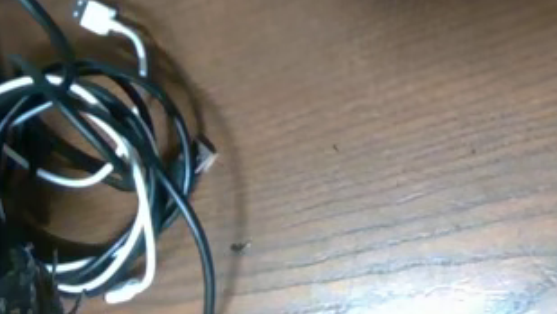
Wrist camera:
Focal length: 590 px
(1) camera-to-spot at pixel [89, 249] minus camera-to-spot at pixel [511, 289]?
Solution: The difference in camera distance, the spot at pixel [89, 249] minus the spot at pixel [511, 289], is 6.2 cm.
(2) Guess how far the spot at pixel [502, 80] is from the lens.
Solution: Looking through the camera, the spot at pixel [502, 80] is about 24.0 cm away.
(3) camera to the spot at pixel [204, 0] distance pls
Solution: Seen from the camera, the spot at pixel [204, 0] lies at a depth of 28.2 cm.
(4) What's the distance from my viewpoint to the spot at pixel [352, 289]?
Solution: From where the picture was taken, the spot at pixel [352, 289] is about 26.4 cm away.
